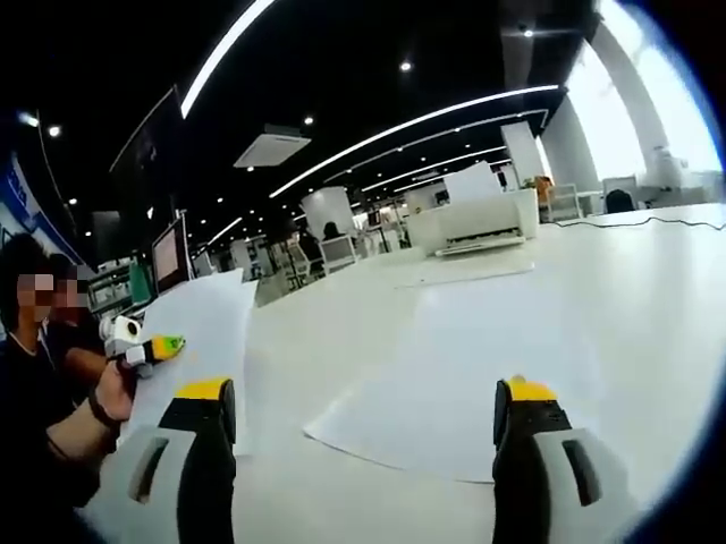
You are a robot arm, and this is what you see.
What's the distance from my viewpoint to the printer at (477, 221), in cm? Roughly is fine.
Maybe 66 cm.
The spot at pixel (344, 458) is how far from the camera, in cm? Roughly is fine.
About 13 cm.
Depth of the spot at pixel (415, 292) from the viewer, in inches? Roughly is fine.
It's about 17 in away.
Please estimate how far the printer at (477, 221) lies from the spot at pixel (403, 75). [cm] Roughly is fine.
My estimate is 303 cm.
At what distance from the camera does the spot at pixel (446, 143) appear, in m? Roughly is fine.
Looks like 4.70 m.
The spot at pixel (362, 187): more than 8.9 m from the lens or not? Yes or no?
No.
